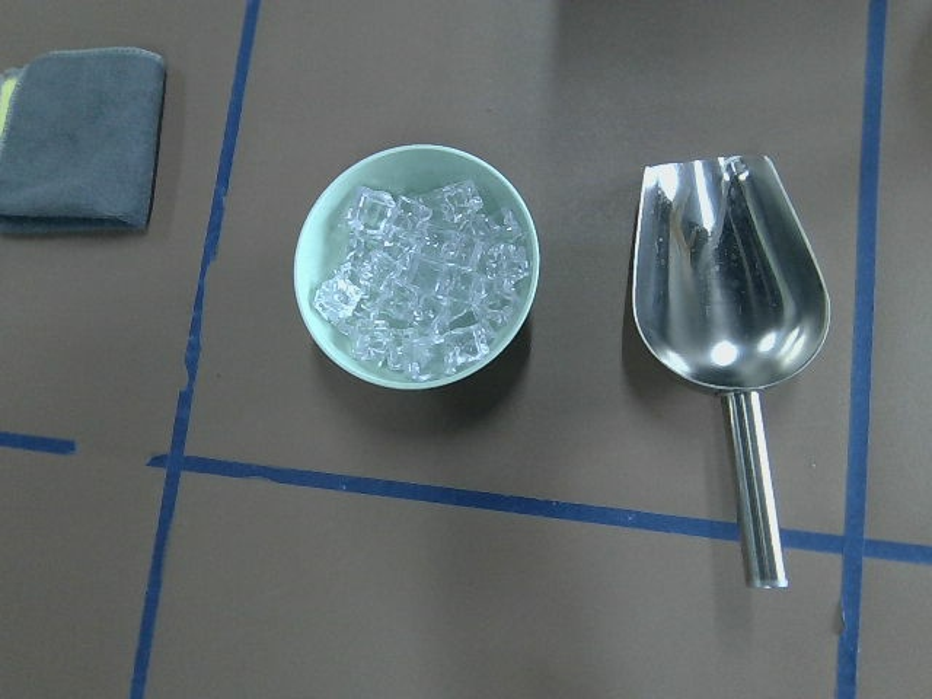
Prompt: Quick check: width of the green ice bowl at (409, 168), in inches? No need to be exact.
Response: around 5 inches

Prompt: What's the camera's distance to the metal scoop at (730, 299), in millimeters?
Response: around 367 millimeters

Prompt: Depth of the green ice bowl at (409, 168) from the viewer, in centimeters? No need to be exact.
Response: around 38 centimeters

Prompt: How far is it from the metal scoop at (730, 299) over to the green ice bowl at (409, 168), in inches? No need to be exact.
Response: around 8 inches

